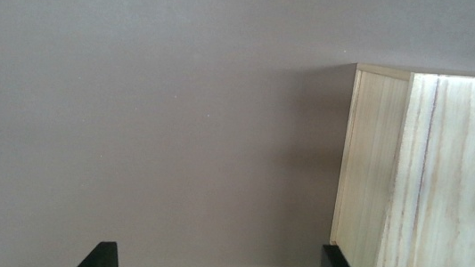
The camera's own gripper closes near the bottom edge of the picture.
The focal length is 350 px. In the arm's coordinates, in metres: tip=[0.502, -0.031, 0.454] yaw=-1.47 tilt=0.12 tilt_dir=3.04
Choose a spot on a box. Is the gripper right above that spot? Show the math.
Box: pixel (453, 202)
Going straight down, the gripper lands at: (241, 115)
Error right in the picture ≈ 0.263 m
Error up in the picture ≈ -0.081 m
Picture right, in the arm's axes = (cos(yaw), sin(yaw)) = (cos(-1.47), sin(-1.47)) = (0.101, -0.995)
Picture up, in the arm's axes = (-sin(yaw), cos(yaw)) = (0.995, 0.101)
Move = error right × picture right + error up × picture up = 0.263 × (0.101, -0.995) + (-0.081) × (0.995, 0.101) = (-0.054, -0.270) m
New position = tip + move = (0.502, -0.031) + (-0.054, -0.270) = (0.448, -0.301) m
Distance to move = √((-0.054)² + (-0.270)²) = 0.275 m
Lined up (within 0.02 m)? 0.275 ≥ 0.02, so no
